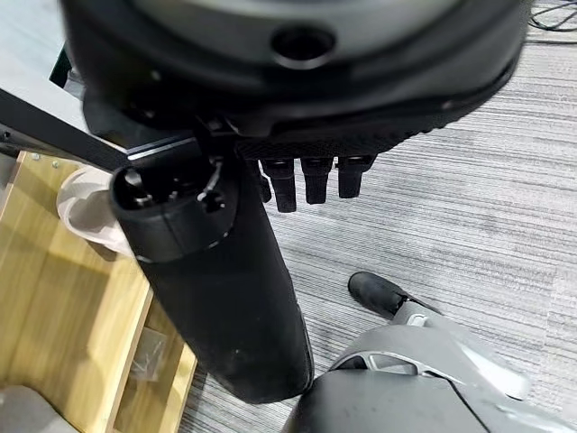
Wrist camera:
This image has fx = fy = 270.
Q1. Report the point-to-point distance between the point at [111, 357] and the point at [102, 195].
a: 5.1 inches
b: 8.6 inches
c: 14.6 inches
A1. b: 8.6 inches

Q2. Which is nearer in depth, the point at [153, 142] or the point at [423, 193]?
a: the point at [423, 193]
b: the point at [153, 142]
A2. b: the point at [153, 142]

Q3. What's the range from the camera to the point at [545, 216]?
a: 4.4 inches
b: 9.5 inches
c: 43.5 inches
d: 20.3 inches
A3. d: 20.3 inches

